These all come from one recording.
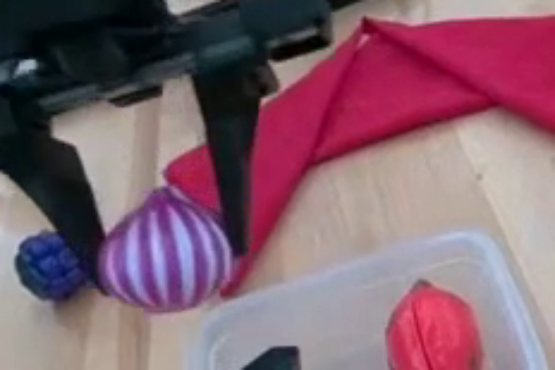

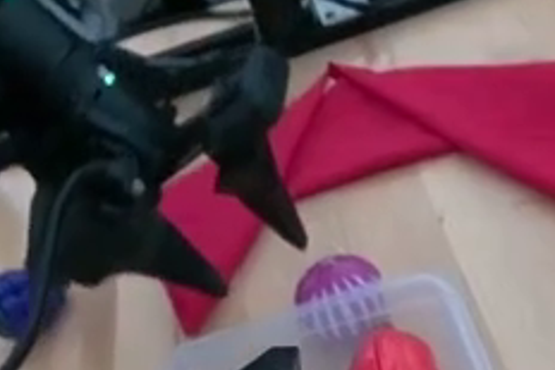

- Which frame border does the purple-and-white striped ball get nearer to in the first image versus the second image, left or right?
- Left.
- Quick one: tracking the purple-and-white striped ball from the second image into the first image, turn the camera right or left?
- Left.
